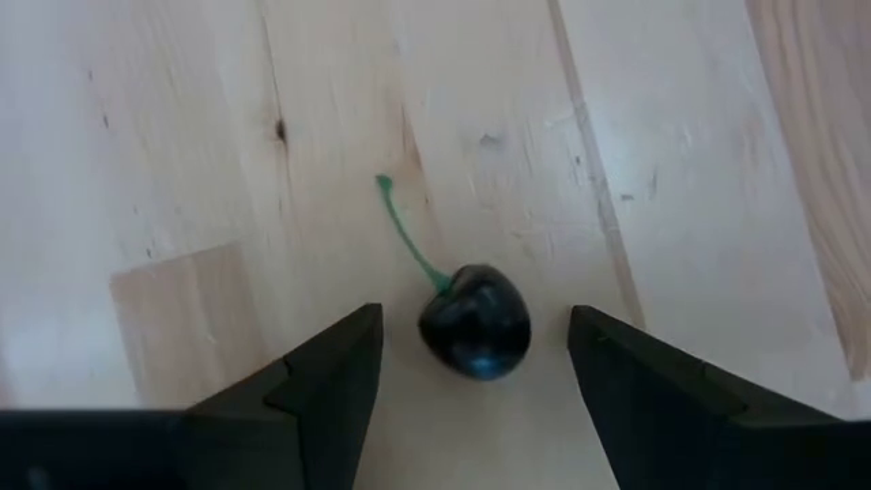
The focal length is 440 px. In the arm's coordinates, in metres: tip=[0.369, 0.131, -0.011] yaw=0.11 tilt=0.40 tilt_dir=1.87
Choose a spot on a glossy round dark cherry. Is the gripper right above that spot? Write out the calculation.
Glossy round dark cherry: at (474, 324)
Spot straight below the gripper: (479, 322)
Offset right in the image ≈ -0.002 m
Offset up in the image ≈ 0.000 m
Image right, in the arm's axes = (cos(yaw), sin(yaw)) = (cos(0.11), sin(0.11)) = (0.994, 0.110)
Image up, in the arm's axes = (-sin(yaw), cos(yaw)) = (-0.110, 0.994)
Move = offset right × image right + offset up × image up = -0.002 × (0.994, 0.110) + 0.000 × (-0.110, 0.994) = (-0.002, 0.000) m
Target = tip + move = (0.369, 0.131) + (-0.002, 0.000) = (0.367, 0.131) m
Length of the move = √((-0.002)² + 0.000²) = 0.002 m
Lined up (within 0.02 m)? 0.002 < 0.02, so yes
